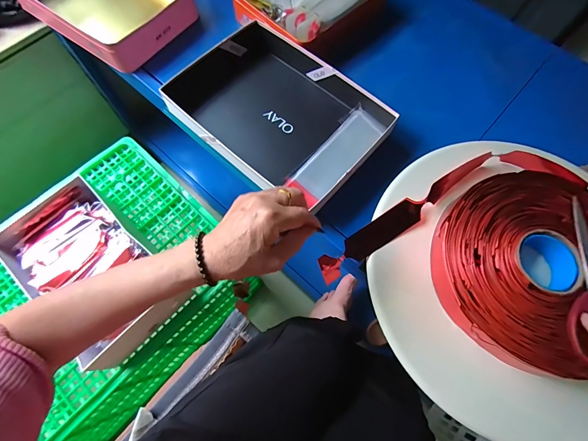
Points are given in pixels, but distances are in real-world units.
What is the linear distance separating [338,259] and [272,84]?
341 millimetres

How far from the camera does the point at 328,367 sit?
532 millimetres

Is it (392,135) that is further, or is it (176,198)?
(176,198)

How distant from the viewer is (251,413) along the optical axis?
1.593 ft

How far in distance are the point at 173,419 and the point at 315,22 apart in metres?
0.66

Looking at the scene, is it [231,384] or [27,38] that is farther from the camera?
[27,38]

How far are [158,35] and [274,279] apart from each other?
867 mm

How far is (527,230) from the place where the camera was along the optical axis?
0.40 metres

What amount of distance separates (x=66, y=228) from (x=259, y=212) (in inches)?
20.93

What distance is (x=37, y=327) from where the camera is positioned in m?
0.26

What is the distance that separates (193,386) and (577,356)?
20.83 inches

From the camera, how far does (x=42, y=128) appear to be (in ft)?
3.42

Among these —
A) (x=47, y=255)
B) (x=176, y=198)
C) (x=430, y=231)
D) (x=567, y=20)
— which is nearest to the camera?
(x=430, y=231)

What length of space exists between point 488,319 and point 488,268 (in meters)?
0.06

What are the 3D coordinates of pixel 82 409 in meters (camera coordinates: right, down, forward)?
(-0.392, 0.350, 0.575)

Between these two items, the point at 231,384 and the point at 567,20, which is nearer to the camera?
the point at 231,384

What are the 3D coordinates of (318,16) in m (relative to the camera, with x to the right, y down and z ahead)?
(0.042, -0.341, 0.520)

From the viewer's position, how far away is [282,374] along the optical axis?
523mm

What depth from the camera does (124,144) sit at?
0.78 m

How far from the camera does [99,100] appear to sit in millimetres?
1118

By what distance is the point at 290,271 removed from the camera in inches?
36.22

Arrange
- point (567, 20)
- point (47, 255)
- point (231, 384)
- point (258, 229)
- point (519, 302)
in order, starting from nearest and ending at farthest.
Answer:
point (258, 229), point (519, 302), point (231, 384), point (47, 255), point (567, 20)

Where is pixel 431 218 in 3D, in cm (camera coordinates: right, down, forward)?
(19.6, -0.2, 44.4)
